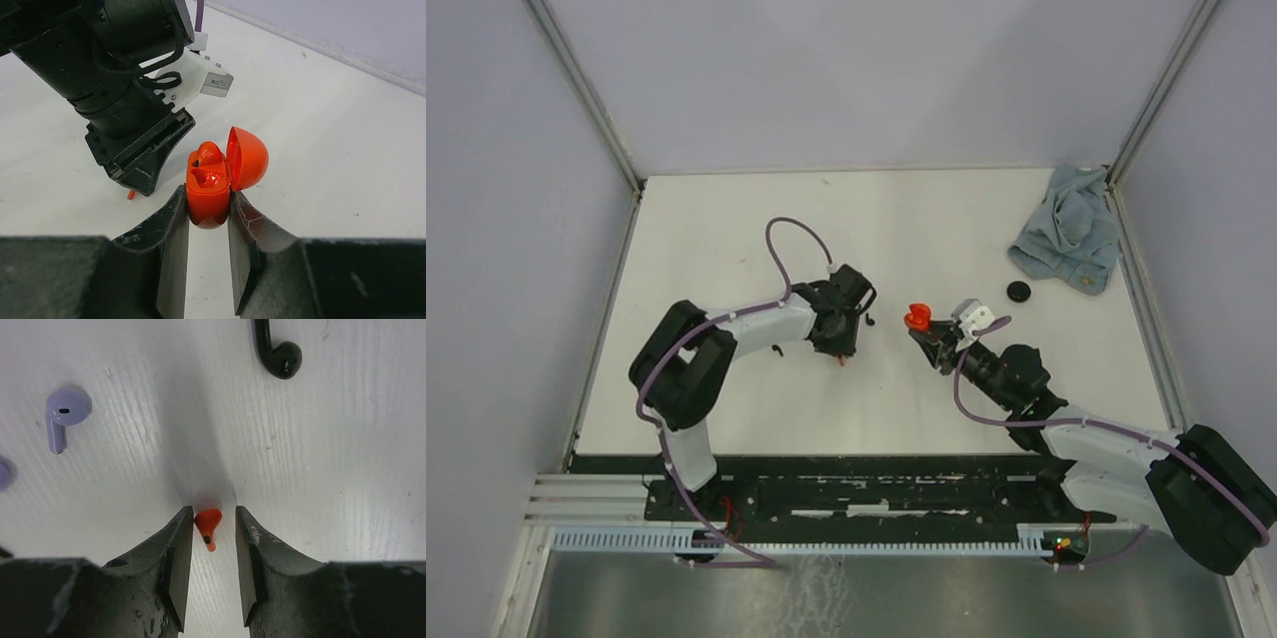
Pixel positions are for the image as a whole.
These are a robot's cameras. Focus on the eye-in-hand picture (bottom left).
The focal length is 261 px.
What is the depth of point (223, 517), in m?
0.158
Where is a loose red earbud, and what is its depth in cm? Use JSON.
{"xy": [207, 527], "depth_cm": 15.0}
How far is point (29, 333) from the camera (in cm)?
10.6
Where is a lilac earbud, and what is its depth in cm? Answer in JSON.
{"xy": [64, 415], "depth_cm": 11.2}
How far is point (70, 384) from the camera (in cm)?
11.7
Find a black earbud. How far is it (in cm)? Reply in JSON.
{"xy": [279, 356], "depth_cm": 11.2}
